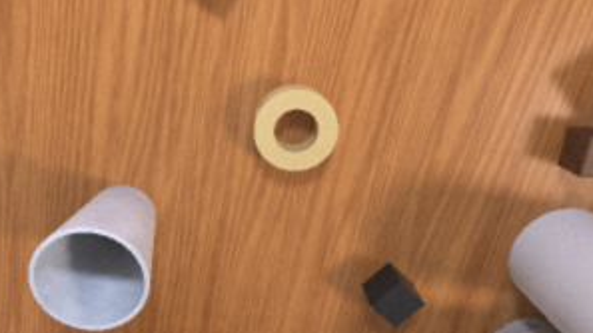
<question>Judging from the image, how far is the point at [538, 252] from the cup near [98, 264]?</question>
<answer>The distance is about 33.3 centimetres.</answer>
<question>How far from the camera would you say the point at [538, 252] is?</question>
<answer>About 39.0 centimetres from the camera.</answer>
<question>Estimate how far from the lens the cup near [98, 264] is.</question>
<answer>About 34.4 centimetres from the camera.</answer>
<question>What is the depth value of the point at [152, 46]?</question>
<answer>I'd estimate 33.0 centimetres.</answer>
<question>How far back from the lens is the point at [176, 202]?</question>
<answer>About 37.1 centimetres from the camera.</answer>
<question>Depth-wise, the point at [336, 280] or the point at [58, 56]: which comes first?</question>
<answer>Looks like the point at [58, 56].</answer>
